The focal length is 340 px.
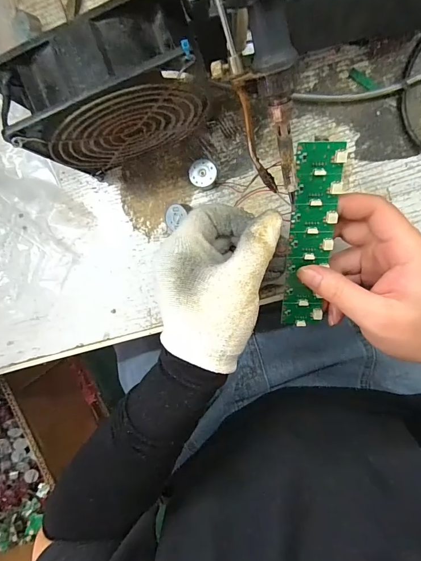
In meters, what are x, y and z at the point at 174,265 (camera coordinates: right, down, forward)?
(-0.023, -0.010, 0.220)

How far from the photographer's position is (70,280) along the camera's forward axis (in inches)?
12.49

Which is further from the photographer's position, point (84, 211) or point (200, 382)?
point (84, 211)

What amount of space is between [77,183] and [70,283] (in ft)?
0.30

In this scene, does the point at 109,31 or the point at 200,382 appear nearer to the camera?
the point at 109,31

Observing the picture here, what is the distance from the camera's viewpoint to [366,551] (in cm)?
23.0

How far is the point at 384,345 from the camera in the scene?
0.23 m

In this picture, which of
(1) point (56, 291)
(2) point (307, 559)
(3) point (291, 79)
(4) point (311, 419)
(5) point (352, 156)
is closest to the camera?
(3) point (291, 79)

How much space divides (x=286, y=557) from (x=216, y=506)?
0.265ft

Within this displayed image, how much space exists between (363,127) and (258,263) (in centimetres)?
16.4

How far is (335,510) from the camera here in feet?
0.84

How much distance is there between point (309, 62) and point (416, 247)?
181 mm

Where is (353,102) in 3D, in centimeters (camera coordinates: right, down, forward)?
(11.9, -14.9, 27.9)

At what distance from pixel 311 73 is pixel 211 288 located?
205mm

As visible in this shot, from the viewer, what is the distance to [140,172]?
11.86 inches

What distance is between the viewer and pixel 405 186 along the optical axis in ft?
0.92

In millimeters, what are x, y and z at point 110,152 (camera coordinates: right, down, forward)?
(-76, -98, 259)

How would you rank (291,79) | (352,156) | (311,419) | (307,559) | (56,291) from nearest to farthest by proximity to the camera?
1. (291,79)
2. (307,559)
3. (352,156)
4. (56,291)
5. (311,419)

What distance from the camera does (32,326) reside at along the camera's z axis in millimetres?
326

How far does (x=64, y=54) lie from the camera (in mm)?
180

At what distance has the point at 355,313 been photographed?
0.23m

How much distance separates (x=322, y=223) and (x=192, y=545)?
26.5 centimetres
